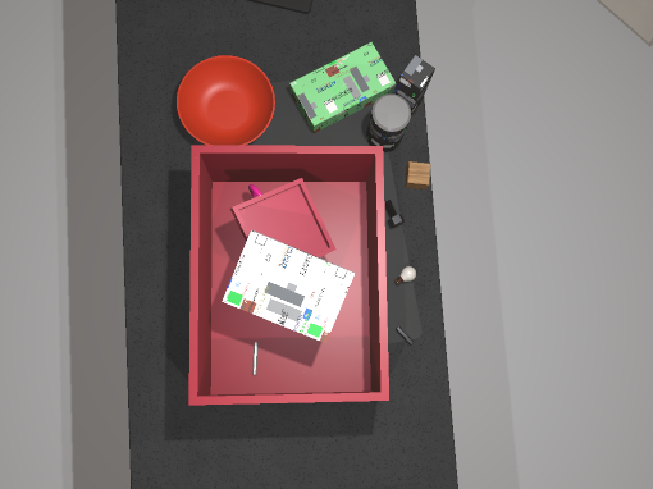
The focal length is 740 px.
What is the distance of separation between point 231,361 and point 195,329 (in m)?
0.177

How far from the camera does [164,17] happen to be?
1.399m

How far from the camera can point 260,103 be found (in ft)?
4.464

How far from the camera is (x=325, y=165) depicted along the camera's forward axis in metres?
1.252

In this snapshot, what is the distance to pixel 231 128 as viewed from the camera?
1360mm

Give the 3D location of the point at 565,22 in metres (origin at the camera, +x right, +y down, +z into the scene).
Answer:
(0.668, -0.620, 2.084)

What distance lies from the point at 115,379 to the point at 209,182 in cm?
78.8

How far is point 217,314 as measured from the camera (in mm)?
1299

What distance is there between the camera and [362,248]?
1329mm

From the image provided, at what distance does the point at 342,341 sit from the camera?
129.7 cm

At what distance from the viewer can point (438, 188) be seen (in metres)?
1.983

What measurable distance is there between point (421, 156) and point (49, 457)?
3.875 ft

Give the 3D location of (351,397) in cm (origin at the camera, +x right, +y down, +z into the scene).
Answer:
(3.8, 23.2, 111.6)

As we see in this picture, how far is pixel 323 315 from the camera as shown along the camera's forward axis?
3.816ft

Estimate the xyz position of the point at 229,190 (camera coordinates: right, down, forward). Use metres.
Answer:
(-0.171, -0.096, 1.340)
